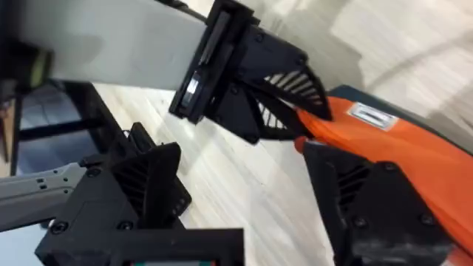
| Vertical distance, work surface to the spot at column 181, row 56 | 165 millimeters |
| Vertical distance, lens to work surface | 295 millimeters |
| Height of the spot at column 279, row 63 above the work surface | 111 millimeters |
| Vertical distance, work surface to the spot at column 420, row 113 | 0 millimeters |
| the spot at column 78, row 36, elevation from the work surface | 234 millimeters |
